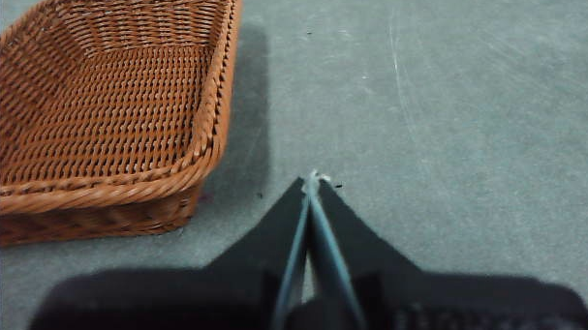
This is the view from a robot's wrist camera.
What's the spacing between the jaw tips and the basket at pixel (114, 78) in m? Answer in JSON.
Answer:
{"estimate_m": 0.323}
